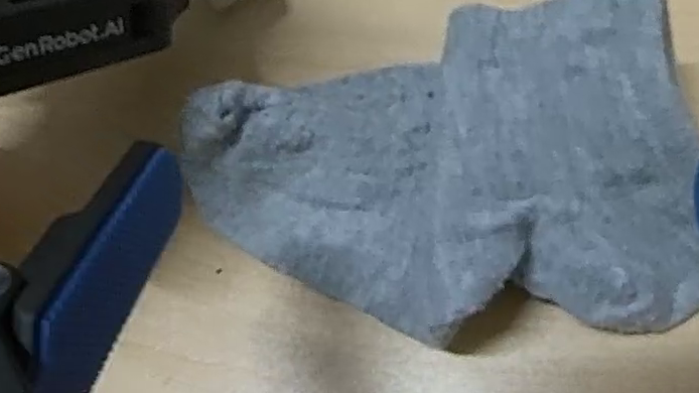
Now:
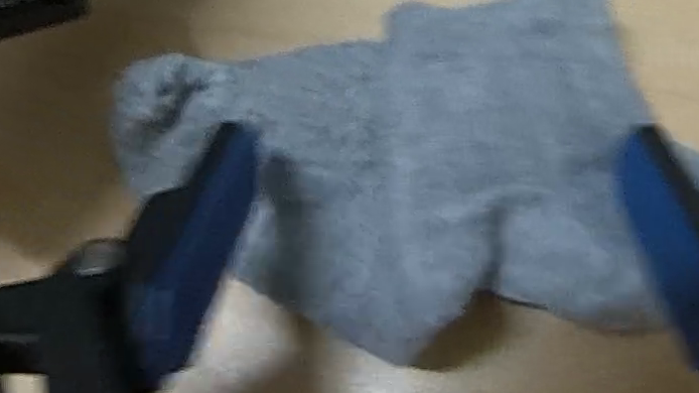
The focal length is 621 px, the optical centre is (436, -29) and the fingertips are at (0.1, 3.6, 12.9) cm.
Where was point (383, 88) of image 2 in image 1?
[439, 92]
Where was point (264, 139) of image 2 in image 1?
[313, 151]
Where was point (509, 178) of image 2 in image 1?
[543, 189]
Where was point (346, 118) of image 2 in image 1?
[388, 131]
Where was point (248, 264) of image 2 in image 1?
[301, 259]
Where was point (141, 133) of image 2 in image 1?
[205, 150]
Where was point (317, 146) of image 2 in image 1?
[362, 156]
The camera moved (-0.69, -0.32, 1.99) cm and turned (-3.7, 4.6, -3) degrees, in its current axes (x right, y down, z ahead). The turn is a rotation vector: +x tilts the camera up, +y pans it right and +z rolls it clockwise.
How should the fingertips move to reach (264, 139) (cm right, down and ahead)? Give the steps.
Same point in image 1: (313, 151)
Lens distortion: small
With the camera's turn undone = (313, 151) rotated by (3.7, -4.6, 3) degrees = (254, 103)
Parallax in y = 103 - 139 = -36 px
Pixels from centre = 103 - (-29) = 132 px
Depth = (focal length × move down - pixels from centre × move ahead) / parallax = (621 × (-0.32) - 132 × 1.99) / (-36) = (-198.72 - 262.68) / (-36) = -461.4 / (-36) = 12.8 cm
Right of the camera ≈ -3.7 cm
Down from the camera ≈ 3.7 cm
From the fingertips = (right, down, depth) - fingertips = (-3.7, 3.7, 12.8) - (0.1, 3.6, 12.9) = (-3.8, 0.1, -0.1) cm
Would the fingertips close on that exact spot? maybe
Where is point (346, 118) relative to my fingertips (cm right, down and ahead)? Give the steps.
Same point in image 1: (388, 131)
Lens distortion: small
With the camera's turn undone = (388, 131) rotated by (3.7, -4.6, 3) degrees = (331, 86)
Parallax in y = 86 - 118 = -32 px
Pixels from centre = 86 - (-29) = 115 px
Depth = (focal length × move down - pixels from centre × move ahead) / parallax = (621 × (-0.32) - 115 × 1.99) / (-32) = (-198.72 - 228.85) / (-32) = -427.57 / (-32) = 13.4 cm
Right of the camera = (x - centre x) × depth / focal length = (346 - 436) × 13.4 / 621 = -1.9 cm
Down from the camera = (y - centre y) × depth / focal length = (118 - (-29)) × 13.4 / 621 = 3.2 cm
From the fingertips = (right, down, depth) - fingertips = (-1.9, 3.2, 13.4) - (0.1, 3.6, 12.9) = (-2.0, -0.4, 0.5) cm
Would the fingertips close on that exact spot? maybe
